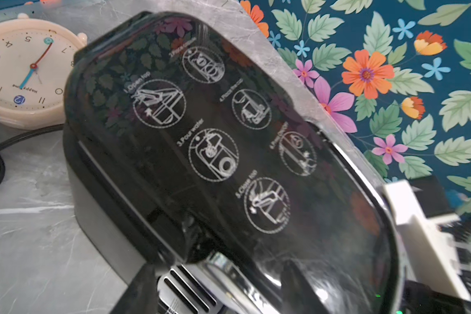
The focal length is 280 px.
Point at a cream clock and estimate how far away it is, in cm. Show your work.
Pixel: (21, 72)
Edges: (2, 123), (34, 18)
Apparent size = sqrt((34 - 2)**2 + (123 - 18)**2) = 110 px
Real size ~ 12.9 cm
Distance = focal length * real size / apparent size = 280 * 12.9 / 110 = 32.8 cm
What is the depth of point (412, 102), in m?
0.467
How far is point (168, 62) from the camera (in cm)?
13.5
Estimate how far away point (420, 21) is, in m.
0.408
